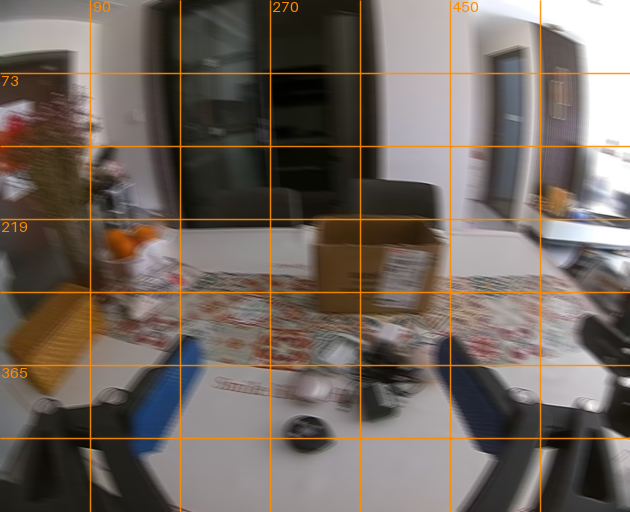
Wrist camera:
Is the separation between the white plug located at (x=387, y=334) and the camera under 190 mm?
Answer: No
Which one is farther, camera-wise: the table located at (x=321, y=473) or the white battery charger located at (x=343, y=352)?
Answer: The white battery charger, I'd say.
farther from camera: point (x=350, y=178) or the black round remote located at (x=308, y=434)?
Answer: Point (x=350, y=178) sits farther back.
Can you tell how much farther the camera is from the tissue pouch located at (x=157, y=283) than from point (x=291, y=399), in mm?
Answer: 196 mm.
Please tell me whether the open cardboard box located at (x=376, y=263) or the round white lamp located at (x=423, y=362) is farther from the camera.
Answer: That's the open cardboard box.
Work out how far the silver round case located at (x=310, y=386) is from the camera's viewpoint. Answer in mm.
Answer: Depth: 373 mm.
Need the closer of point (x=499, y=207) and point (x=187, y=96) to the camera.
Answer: Point (x=187, y=96) is nearer the lens.
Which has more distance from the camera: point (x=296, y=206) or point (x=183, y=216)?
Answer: Point (x=183, y=216) is the more distant one.
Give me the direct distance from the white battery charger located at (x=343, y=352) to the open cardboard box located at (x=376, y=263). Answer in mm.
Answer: Roughly 163 mm in a straight line.
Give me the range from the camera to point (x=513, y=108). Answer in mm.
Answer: I'd say 2699 mm.
